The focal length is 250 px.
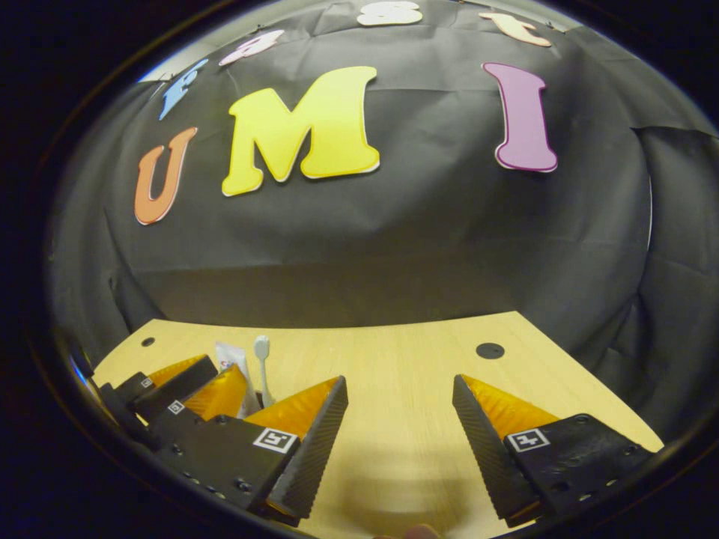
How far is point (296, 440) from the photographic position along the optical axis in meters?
0.067

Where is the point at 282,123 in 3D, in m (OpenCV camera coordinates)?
(-0.178, -0.357, 0.424)

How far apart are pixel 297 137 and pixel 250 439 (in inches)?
20.96

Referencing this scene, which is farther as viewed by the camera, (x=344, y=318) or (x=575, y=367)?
(x=344, y=318)

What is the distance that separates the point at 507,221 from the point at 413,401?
41.8 centimetres

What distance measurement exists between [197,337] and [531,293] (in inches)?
33.16

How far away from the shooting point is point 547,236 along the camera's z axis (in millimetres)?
424

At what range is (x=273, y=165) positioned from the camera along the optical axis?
451 mm

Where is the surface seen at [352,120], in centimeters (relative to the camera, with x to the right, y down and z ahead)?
(-2.8, -33.5, 40.5)

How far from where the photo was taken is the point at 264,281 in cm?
51.8

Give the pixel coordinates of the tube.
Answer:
(231,359)

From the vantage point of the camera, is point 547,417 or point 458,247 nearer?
point 547,417

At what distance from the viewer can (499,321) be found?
474 mm

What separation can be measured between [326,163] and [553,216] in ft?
1.609

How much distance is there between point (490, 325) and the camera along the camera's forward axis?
465mm

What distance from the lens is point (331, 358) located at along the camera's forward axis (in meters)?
0.419

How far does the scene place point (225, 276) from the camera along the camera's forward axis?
0.524 m

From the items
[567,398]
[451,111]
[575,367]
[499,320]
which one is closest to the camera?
[567,398]
